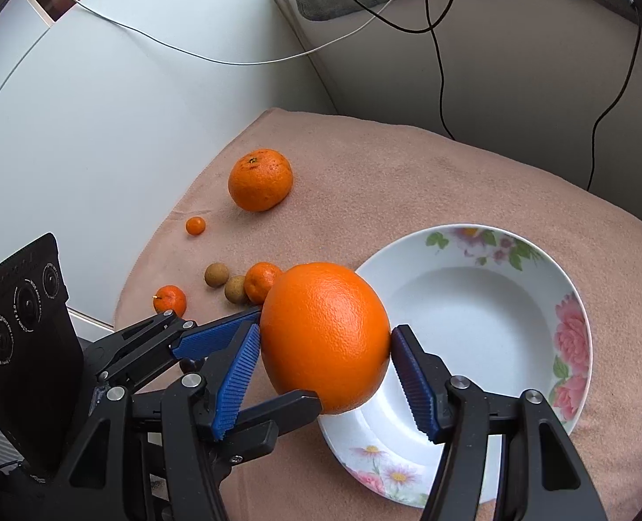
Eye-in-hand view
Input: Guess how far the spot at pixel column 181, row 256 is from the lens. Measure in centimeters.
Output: It's roughly 32.9 centimeters from the lens.
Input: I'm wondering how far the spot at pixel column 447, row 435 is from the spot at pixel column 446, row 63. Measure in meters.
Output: Just about 0.392 meters.
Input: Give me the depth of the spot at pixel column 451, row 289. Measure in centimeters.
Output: About 16.6 centimeters from the camera.
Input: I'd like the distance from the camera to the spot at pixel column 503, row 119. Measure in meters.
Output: Its depth is about 0.269 meters.
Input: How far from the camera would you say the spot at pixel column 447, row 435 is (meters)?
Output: Depth: 0.061 meters.
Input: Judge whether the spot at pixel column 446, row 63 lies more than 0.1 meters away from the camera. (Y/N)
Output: Y
